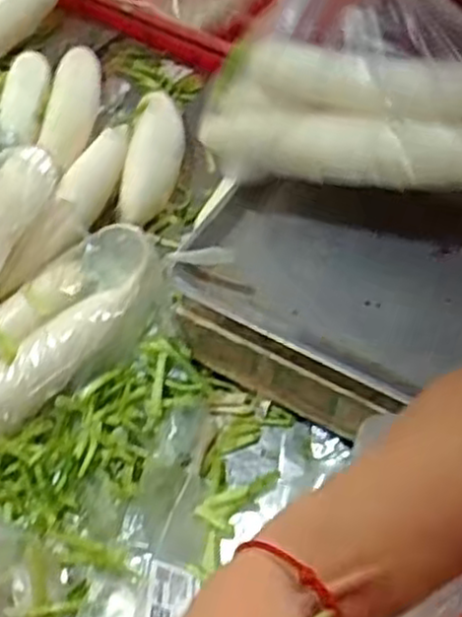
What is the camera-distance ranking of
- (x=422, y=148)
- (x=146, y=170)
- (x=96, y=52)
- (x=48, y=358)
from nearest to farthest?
(x=422, y=148) → (x=48, y=358) → (x=146, y=170) → (x=96, y=52)

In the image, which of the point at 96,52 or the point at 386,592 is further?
the point at 96,52

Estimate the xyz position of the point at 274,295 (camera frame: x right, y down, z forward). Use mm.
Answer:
(39, -12, 660)

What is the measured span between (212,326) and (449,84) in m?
0.294

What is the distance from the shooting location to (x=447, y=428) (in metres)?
0.327

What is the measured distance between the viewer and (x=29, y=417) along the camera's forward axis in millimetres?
664

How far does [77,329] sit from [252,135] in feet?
0.782

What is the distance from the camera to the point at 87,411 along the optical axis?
2.221ft

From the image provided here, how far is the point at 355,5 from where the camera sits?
601mm

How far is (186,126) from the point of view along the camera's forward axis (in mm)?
930

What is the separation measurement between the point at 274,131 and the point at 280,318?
0.171 meters

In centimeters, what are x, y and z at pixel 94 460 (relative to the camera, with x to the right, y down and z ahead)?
(-12.1, 13.5, 66.2)

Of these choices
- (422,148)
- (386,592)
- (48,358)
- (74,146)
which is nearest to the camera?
(386,592)

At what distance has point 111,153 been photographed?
2.762 ft

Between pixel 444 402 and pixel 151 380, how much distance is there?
398 millimetres

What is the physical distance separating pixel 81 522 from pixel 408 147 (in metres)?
0.416

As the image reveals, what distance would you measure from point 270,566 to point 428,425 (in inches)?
4.14

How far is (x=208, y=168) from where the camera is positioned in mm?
899

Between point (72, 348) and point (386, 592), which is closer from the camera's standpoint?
point (386, 592)

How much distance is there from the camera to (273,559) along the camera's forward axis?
0.271m

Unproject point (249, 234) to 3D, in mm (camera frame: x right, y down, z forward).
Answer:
(18, -73, 718)

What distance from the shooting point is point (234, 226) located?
0.744 meters

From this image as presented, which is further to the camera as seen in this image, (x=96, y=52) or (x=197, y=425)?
(x=96, y=52)
